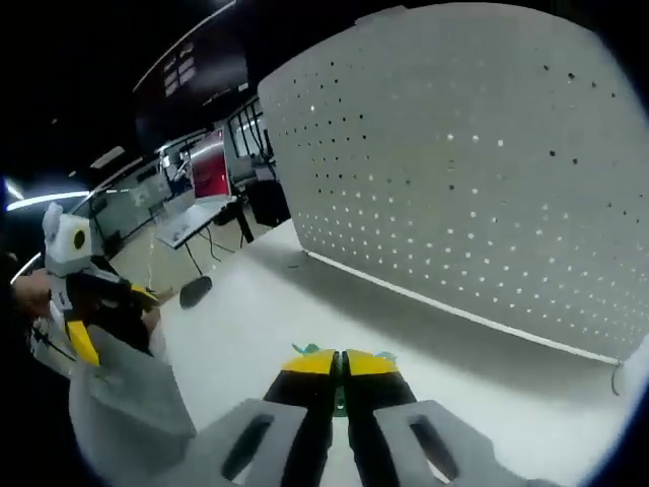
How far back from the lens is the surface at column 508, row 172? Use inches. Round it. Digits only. 5
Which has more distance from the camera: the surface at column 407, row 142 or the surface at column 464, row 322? surface at column 464, row 322
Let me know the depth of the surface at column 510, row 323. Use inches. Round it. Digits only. 8
